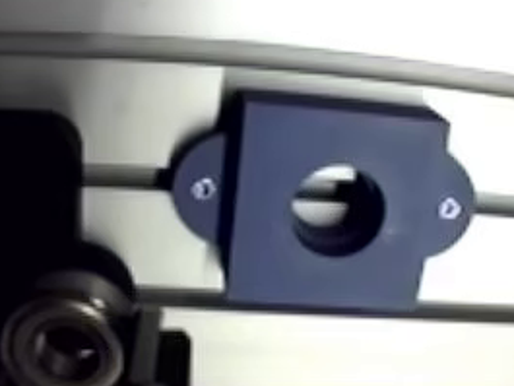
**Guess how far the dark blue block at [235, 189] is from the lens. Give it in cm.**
26.3cm

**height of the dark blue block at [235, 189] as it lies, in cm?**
2.6cm

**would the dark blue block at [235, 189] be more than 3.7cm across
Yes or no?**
yes

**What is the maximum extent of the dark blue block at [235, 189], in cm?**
11.5cm

